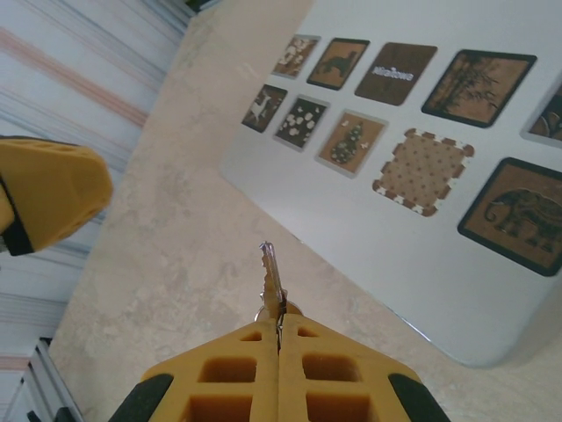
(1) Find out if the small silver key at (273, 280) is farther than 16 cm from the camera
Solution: Nope.
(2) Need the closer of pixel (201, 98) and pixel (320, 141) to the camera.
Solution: Pixel (320, 141).
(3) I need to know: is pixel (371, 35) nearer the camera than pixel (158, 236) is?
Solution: Yep.
